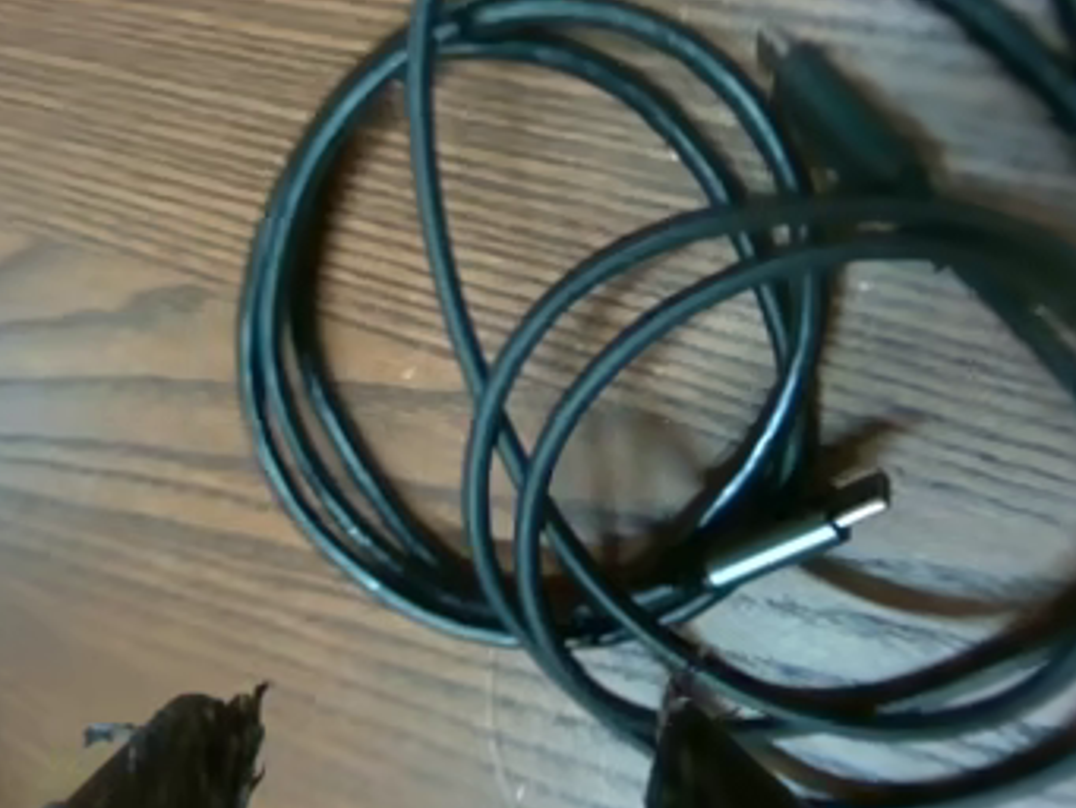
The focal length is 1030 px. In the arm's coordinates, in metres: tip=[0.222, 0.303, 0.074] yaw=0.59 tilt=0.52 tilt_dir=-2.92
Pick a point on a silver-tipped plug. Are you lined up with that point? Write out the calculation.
Silver-tipped plug: at (799, 538)
Spot straight below the gripper: (702, 480)
Offset right in the image ≈ 0.017 m
Offset up in the image ≈ -0.003 m
Image right, in the arm's axes = (cos(yaw), sin(yaw)) = (cos(0.59), sin(0.59)) = (0.831, 0.556)
Image up, in the arm's axes = (-sin(yaw), cos(yaw)) = (-0.556, 0.831)
Move = offset right × image right + offset up × image up = 0.017 × (0.831, 0.556) + (-0.003) × (-0.556, 0.831) = (0.016, 0.007) m
Goal = tip + move = (0.222, 0.303) + (0.016, 0.007) = (0.238, 0.310) m
Distance to move = √(0.016² + 0.007²) = 0.017 m
Lined up (within 0.02 m)? 0.017 < 0.02, so yes
